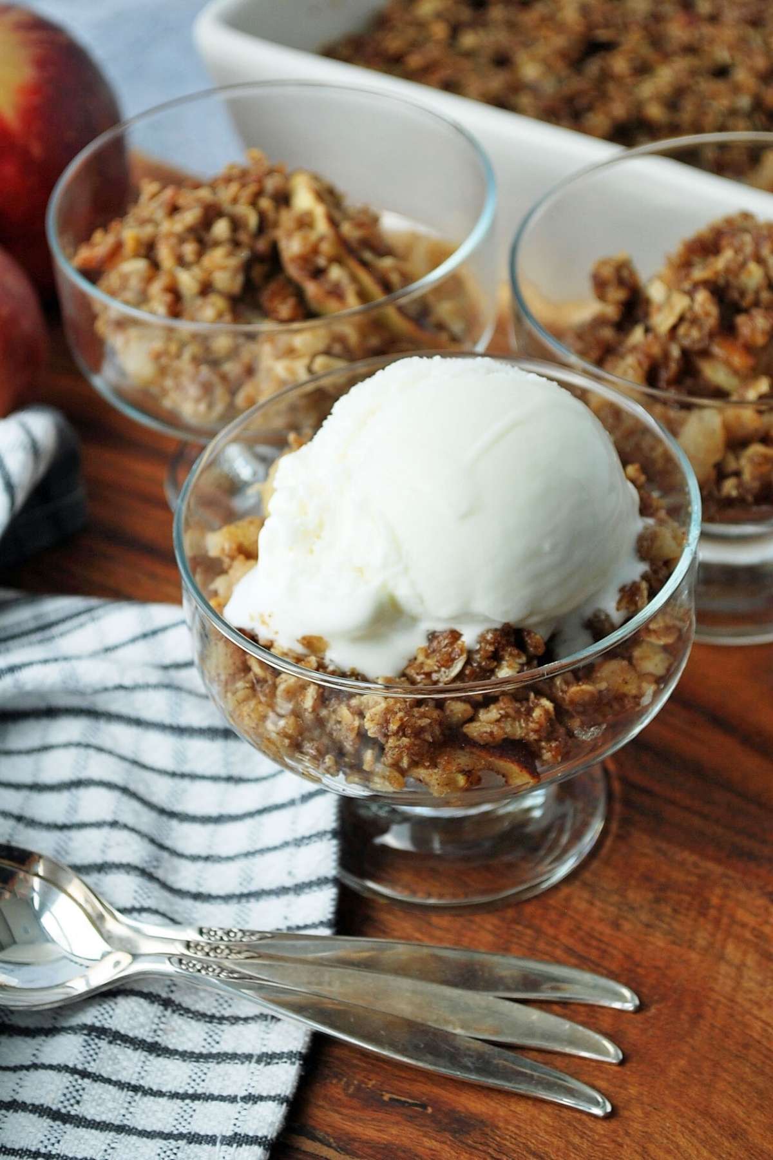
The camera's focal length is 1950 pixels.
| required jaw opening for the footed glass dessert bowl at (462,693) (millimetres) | 95 |
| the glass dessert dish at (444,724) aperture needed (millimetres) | 93 |
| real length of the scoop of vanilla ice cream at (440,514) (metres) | 0.07 |
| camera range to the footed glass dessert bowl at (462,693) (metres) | 0.34 |
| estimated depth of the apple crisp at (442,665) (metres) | 0.36 |
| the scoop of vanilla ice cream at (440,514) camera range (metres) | 0.36 |
